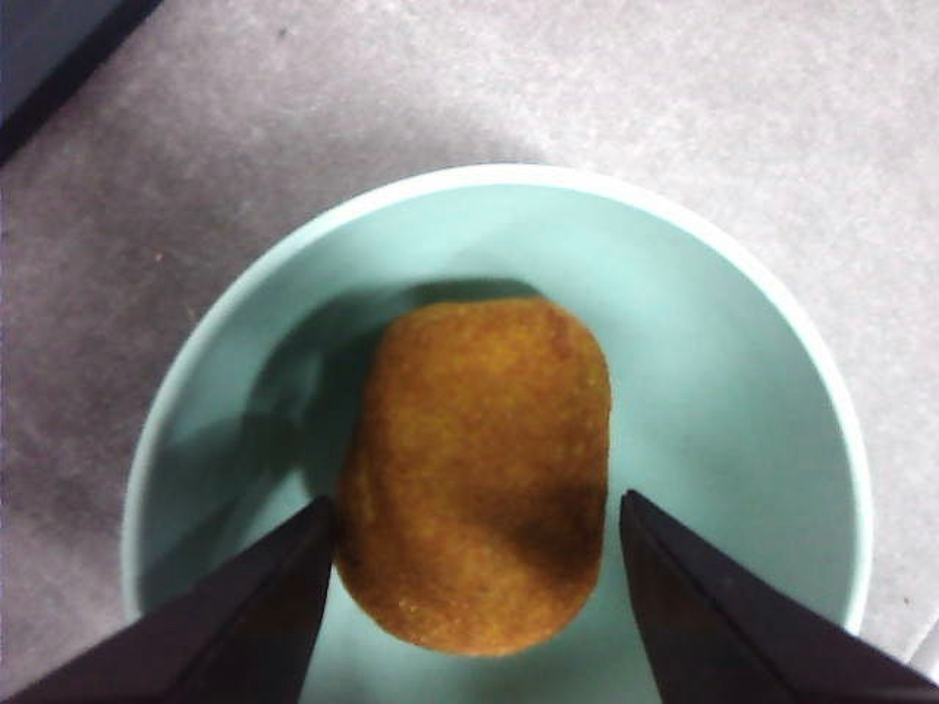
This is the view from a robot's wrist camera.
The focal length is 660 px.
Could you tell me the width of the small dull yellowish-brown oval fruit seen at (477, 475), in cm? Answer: 4.8 centimeters
